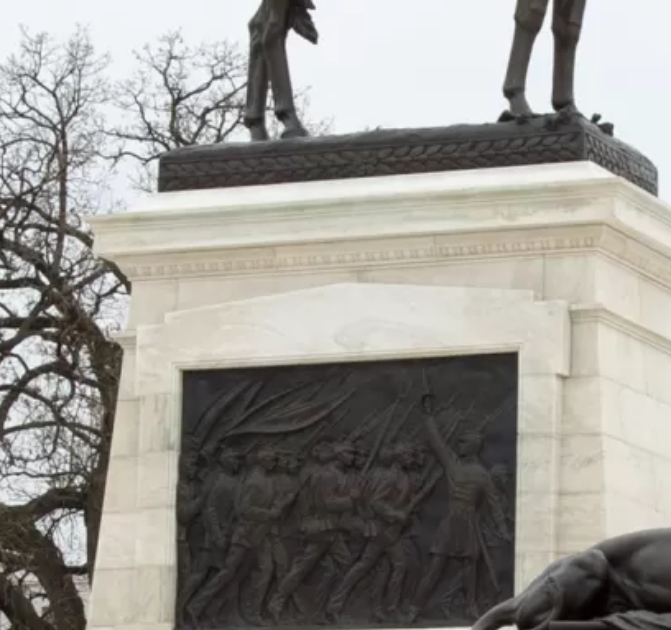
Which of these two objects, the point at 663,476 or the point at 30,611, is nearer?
the point at 663,476

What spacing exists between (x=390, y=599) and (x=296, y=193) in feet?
8.84

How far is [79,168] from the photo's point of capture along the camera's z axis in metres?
40.9

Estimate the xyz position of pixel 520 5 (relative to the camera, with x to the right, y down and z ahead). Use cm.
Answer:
(116, -194, 2179)

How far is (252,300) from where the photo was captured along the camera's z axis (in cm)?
2145

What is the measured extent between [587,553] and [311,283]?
5.10 metres

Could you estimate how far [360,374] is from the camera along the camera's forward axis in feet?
68.6

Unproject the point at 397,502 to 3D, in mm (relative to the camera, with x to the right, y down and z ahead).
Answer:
(364, 1108, 20494)

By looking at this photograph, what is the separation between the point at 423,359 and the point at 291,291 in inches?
41.3

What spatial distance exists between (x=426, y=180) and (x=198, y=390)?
6.31 ft

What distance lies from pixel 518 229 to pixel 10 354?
1889 cm

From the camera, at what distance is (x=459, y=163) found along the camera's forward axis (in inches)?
842

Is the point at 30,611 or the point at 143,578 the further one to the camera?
the point at 30,611

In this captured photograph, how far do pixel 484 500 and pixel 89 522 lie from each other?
676 inches

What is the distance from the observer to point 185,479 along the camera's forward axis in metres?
21.3

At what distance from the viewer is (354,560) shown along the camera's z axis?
67.9 ft

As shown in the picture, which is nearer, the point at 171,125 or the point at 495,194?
the point at 495,194

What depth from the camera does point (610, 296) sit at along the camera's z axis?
2078 centimetres

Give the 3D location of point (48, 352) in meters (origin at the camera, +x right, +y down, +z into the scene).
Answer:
(-3.25, 0.43, 39.48)

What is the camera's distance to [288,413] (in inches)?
832

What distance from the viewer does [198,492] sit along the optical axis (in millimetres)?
21255
